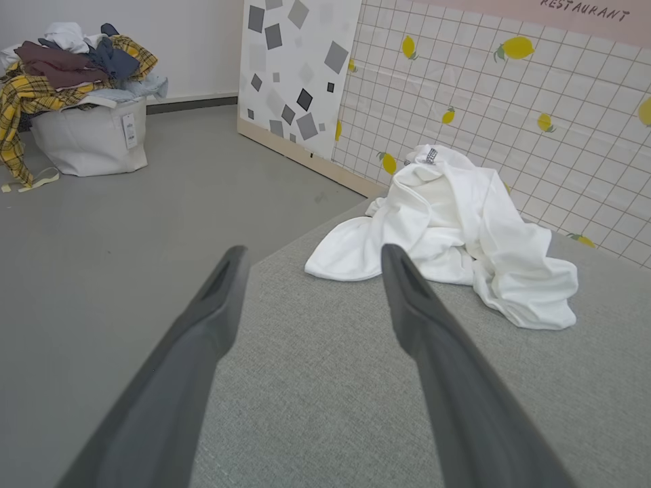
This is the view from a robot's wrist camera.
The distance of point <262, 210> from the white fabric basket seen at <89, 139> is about 59.7 centimeters.
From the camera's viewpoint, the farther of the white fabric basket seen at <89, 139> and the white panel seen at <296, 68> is the white panel.
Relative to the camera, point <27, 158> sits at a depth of 108.2 centimeters.
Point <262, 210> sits 105.8 centimeters from the camera.
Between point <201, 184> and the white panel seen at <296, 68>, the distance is 55.1 centimeters.
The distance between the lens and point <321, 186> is 125.0 centimeters.
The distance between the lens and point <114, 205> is 96.5 centimeters.
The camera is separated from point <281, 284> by 30.6 centimeters.
